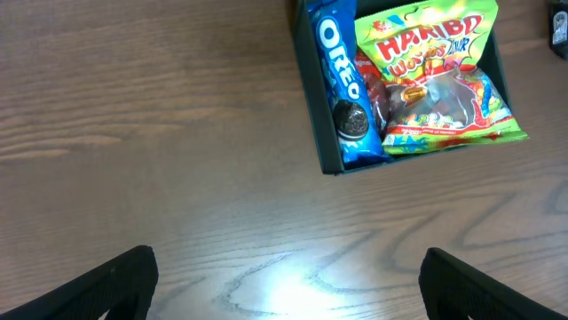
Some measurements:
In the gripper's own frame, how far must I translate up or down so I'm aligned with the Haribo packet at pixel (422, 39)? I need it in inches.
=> up 2.2 inches
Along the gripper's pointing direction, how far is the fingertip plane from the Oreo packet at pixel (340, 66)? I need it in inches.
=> approximately 8.7 inches
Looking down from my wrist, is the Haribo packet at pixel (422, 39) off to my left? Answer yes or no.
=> no
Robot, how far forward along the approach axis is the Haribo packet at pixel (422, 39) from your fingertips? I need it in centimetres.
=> approximately 23.5 centimetres
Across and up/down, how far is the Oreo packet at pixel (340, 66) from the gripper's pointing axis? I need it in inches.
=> right 2.1 inches / up 1.2 inches
